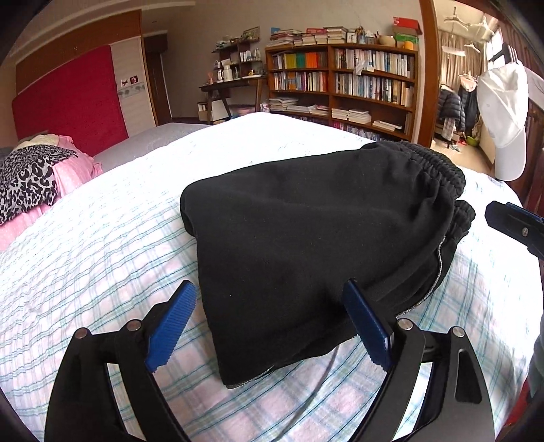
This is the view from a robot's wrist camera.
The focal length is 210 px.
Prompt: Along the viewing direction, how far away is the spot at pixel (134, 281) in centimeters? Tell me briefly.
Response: The spot at pixel (134, 281) sits about 18.9 centimeters away.

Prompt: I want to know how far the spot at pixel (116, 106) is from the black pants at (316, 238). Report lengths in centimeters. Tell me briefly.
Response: approx 341.4 centimeters

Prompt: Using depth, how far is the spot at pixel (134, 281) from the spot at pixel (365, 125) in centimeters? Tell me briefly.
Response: My estimate is 196.1 centimeters.

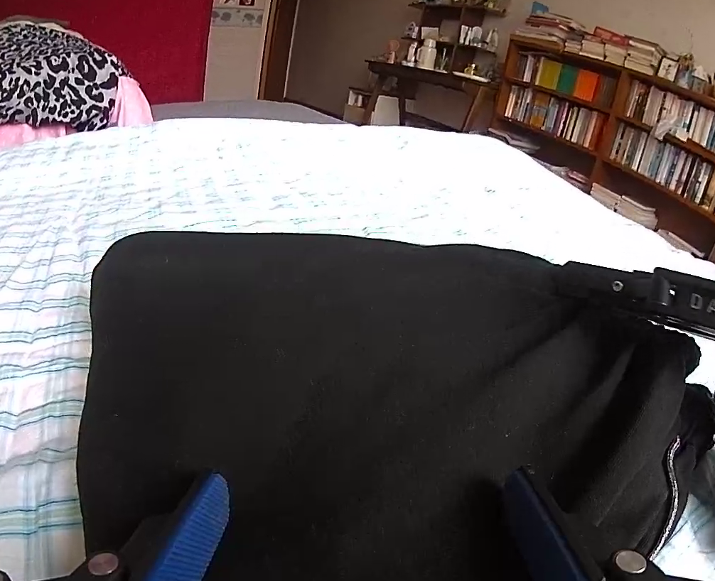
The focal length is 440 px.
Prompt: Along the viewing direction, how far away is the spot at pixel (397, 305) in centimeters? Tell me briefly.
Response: The spot at pixel (397, 305) sits about 17.5 centimeters away.

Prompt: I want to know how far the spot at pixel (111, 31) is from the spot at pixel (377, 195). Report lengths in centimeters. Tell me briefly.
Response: approx 322.2 centimeters

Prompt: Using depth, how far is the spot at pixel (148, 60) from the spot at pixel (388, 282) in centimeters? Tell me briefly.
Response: My estimate is 343.7 centimeters.

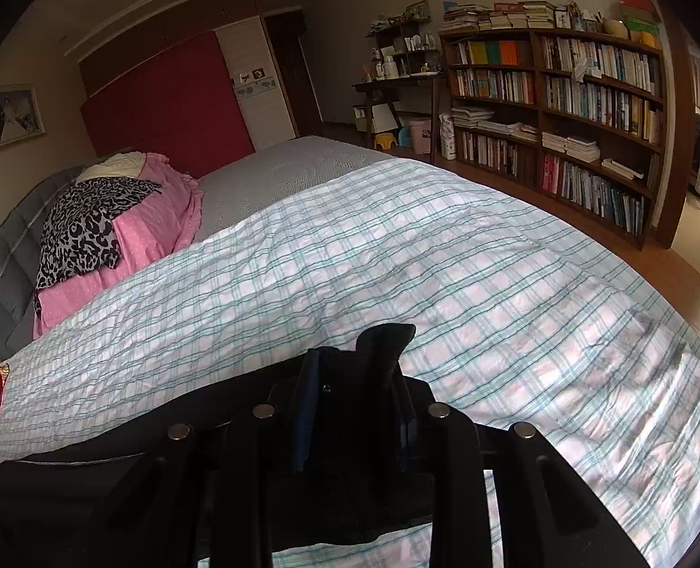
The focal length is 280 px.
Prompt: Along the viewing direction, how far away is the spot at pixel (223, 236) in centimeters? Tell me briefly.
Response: The spot at pixel (223, 236) sits about 46.0 centimeters away.

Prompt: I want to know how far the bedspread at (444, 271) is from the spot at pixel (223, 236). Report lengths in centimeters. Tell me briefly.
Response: approx 37.2 centimeters

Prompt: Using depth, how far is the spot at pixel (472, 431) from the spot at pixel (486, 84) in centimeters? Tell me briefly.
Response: My estimate is 217.4 centimeters.

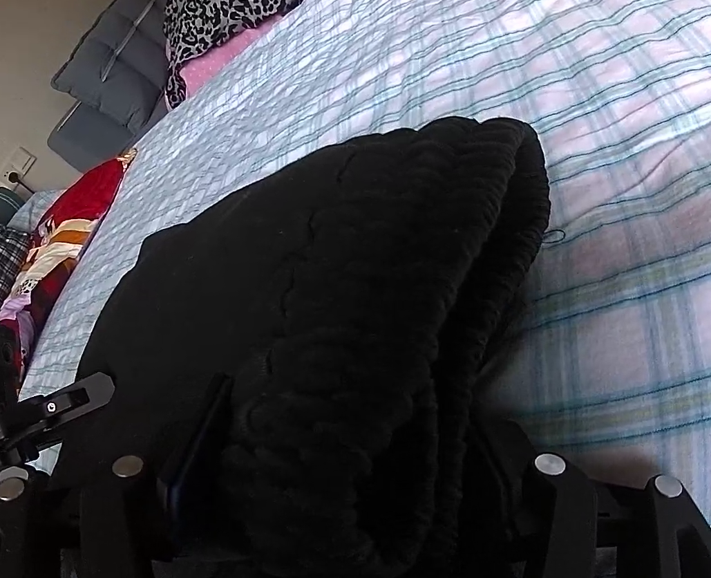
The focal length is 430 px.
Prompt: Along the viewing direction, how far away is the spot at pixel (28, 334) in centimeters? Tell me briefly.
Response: The spot at pixel (28, 334) sits about 58.0 centimeters away.

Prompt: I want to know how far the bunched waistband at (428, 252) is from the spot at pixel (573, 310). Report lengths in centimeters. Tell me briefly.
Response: approx 4.7 centimeters

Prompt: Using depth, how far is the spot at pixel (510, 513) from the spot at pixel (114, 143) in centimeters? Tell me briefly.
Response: My estimate is 165.6 centimeters.

